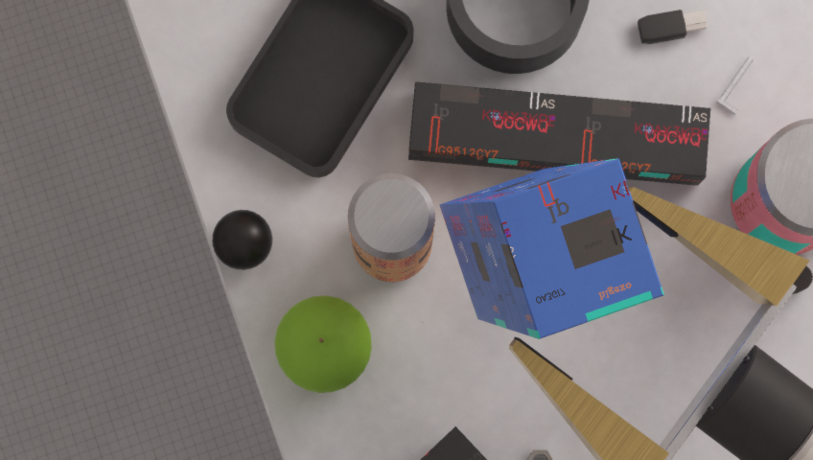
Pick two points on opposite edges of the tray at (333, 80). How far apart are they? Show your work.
True size ≈ 8.5 cm
Edge pixels: (267, 39), (374, 106)
Size in pixels = √((374 - 267)² + (106 - 39)²) = 126 px
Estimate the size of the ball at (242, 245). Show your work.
True size ≈ 3.9 cm
Edge pixels: (242, 210), (242, 269)
Size in pixels = 269 - 210 = 59 px
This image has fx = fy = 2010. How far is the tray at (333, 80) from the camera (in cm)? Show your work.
Depth = focal length · true size / size in pixels = 2010 · 8.5 / 126 = 135.6 cm
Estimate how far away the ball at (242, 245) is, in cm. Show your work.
Depth = focal length · true size / size in pixels = 2010 · 3.9 / 59 = 132.9 cm
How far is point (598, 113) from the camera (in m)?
1.32
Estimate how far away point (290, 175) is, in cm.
134.9
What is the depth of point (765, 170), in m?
1.24
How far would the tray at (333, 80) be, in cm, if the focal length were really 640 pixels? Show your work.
Depth = focal length · true size / size in pixels = 640 · 8.5 / 126 = 43.2 cm
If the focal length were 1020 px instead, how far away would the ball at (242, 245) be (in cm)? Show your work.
Depth = focal length · true size / size in pixels = 1020 · 3.9 / 59 = 67.4 cm
